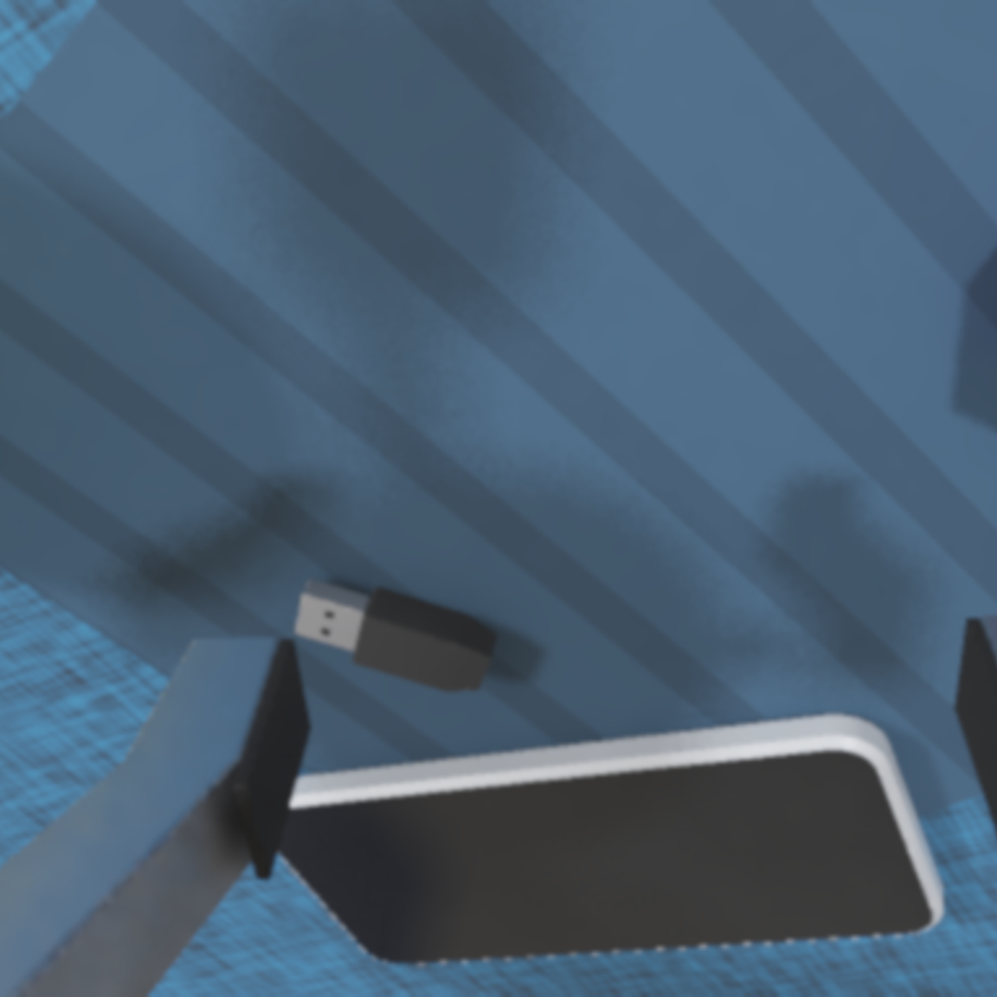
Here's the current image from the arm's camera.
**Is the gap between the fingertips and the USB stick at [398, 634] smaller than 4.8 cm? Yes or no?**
no

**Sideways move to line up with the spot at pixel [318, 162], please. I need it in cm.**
To line the gripper up with the spot at pixel [318, 162], it needs to move 4.4 cm to the left.

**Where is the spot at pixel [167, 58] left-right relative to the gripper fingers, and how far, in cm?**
To be in line with the spot at pixel [167, 58], the fingertips should slide 6.3 cm to the left.

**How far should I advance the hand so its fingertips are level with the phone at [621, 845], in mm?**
In the pointing direction, the distance still to close between the jaws and the phone at [621, 845] is 90 mm.

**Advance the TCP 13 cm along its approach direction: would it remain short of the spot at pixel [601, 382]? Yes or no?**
no

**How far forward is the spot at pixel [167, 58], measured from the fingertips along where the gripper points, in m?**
Moving straight along its axis, the tool tip reaches the level of the spot at pixel [167, 58] after 0.077 m.

